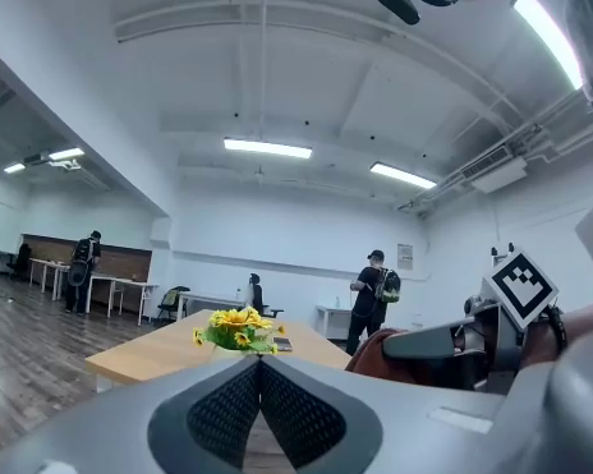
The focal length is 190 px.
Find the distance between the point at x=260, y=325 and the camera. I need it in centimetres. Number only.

44.2

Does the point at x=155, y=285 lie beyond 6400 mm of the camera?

no

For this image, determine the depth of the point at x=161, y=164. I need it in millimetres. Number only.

2722

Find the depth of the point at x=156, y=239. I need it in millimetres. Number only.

3092

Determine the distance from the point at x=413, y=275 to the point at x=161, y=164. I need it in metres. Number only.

5.662

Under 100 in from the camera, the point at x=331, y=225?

no

